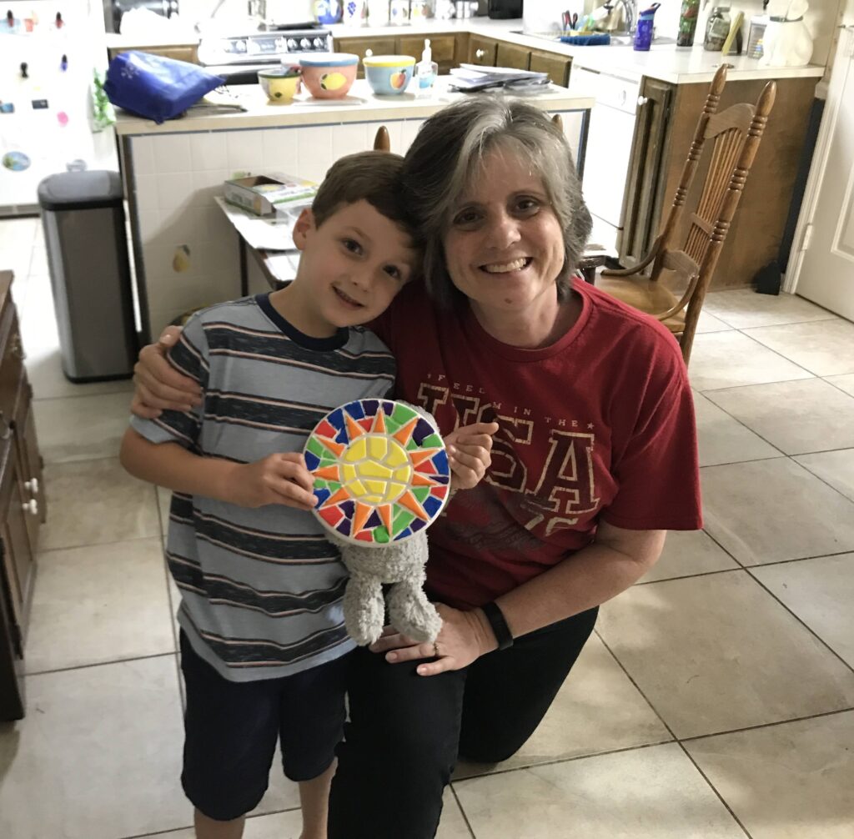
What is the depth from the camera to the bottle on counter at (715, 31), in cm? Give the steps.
Opposite edges: (721, 6), (714, 51)
Real span parallel to the image plane ≈ 21.3 cm
Span in the image = √((721 - 714)² + (51 - 6)²) = 46 px
Focal length ≈ 930 px
Distance from the camera = focal length · real span / span in the image = 930 · 21.3 / 46 = 430.6 cm
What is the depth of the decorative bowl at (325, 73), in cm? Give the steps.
Opposite edges: (299, 70), (357, 70)
Real span parallel to the image plane ≈ 18.7 cm
Span in the image = 357 - 299 = 58 px
Distance from the camera = focal length · real span / span in the image = 930 · 18.7 / 58 = 299.8 cm
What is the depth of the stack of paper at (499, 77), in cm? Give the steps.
Opposite edges: (449, 78), (549, 78)
Real span parallel to the image plane ≈ 33.6 cm
Span in the image = 549 - 449 = 100 px
Distance from the camera = focal length · real span / span in the image = 930 · 33.6 / 100 = 312.5 cm
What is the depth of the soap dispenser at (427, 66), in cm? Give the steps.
Opposite edges: (429, 38), (421, 95)
Real span parallel to the image plane ≈ 19.2 cm
Span in the image = √((429 - 421)² + (95 - 38)²) = 58 px
Distance from the camera = focal length · real span / span in the image = 930 · 19.2 / 58 = 307.9 cm
